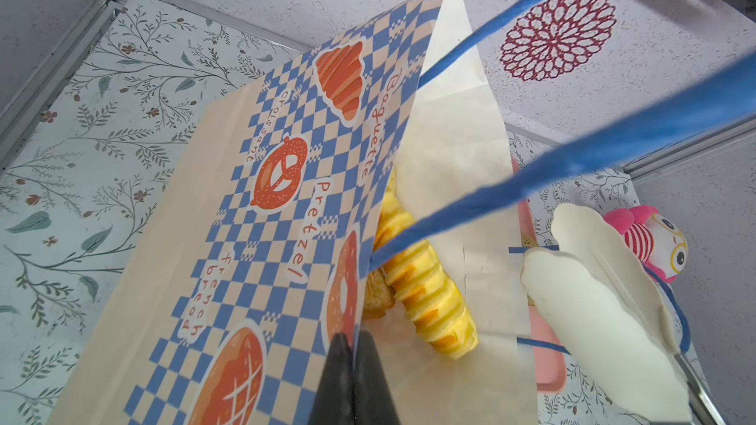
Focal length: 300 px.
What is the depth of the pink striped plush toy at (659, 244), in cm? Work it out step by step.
Real size ≈ 14.9 cm
Edges: (624, 209), (683, 268)
Apparent size = √((683 - 624)² + (268 - 209)²) = 83 px
Depth = focal length · real size / apparent size = 300 · 14.9 / 83 = 53.9 cm
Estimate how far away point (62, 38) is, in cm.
44.3
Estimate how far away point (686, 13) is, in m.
0.466
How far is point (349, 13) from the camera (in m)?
0.518
